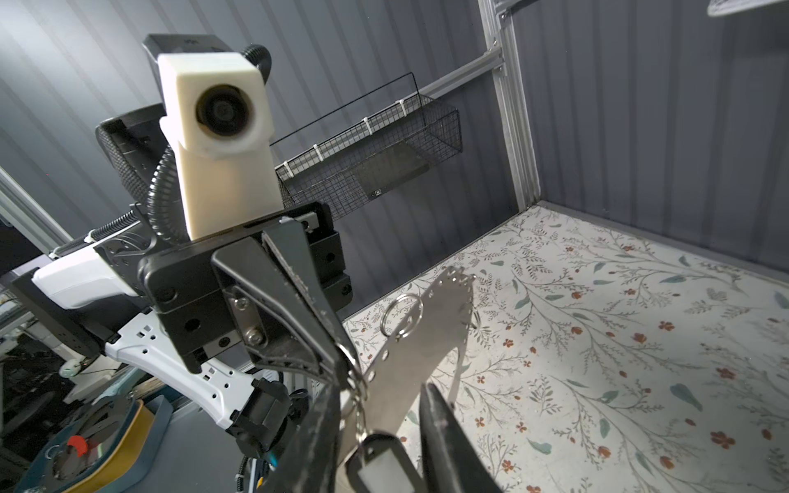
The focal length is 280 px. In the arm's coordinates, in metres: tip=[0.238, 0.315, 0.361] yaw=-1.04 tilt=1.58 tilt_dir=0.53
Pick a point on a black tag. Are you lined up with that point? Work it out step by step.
Black tag: at (379, 468)
Spot straight below the gripper: (390, 421)
Error right in the picture: about -0.008 m
Error up in the picture: about -0.008 m
Picture right, in the arm's axes = (cos(yaw), sin(yaw)) = (cos(-1.04), sin(-1.04)) = (0.506, -0.862)
Picture up, in the arm's axes = (-sin(yaw), cos(yaw)) = (0.862, 0.506)
Move = error right * picture right + error up * picture up = -0.008 * (0.506, -0.862) + (-0.008) * (0.862, 0.506) = (-0.011, 0.003) m
Target = tip + move = (0.238, 0.315) + (-0.011, 0.003) = (0.227, 0.318) m
Distance to move = sqrt((-0.011)^2 + 0.003^2) = 0.011 m
Lined up (within 0.02 m)? 0.011 < 0.02, so yes
